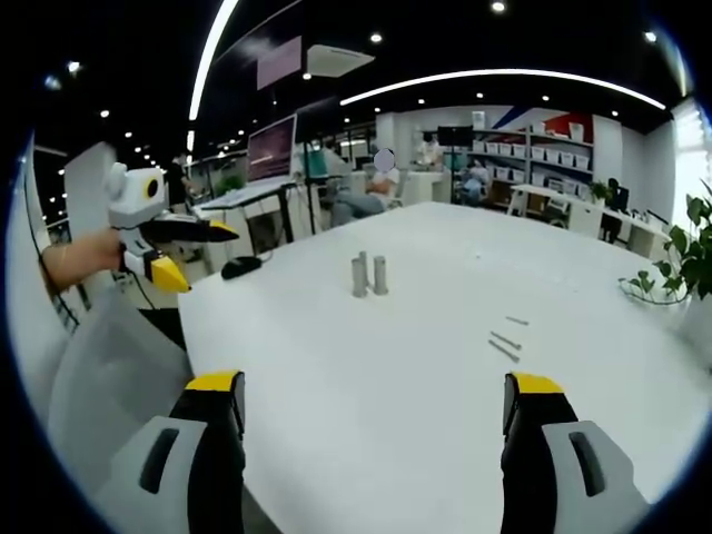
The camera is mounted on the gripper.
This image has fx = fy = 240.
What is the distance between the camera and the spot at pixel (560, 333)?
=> ~26.0 cm
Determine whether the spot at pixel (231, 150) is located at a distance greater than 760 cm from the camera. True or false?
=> false
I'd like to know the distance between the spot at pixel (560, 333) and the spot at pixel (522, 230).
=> ~57.6 cm
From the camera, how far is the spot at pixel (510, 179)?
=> ~412.4 cm
